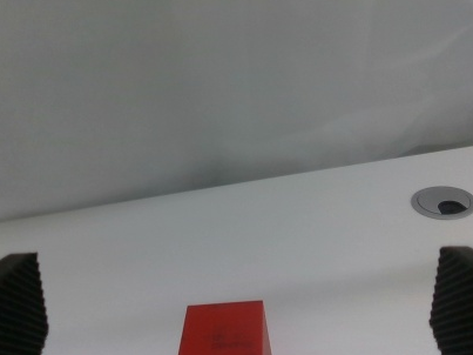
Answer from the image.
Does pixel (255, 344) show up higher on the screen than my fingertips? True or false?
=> False
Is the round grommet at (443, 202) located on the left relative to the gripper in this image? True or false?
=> False
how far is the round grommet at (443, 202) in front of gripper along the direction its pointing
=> Approximately 35.8 cm
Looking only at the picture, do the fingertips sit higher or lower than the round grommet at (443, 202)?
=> Lower
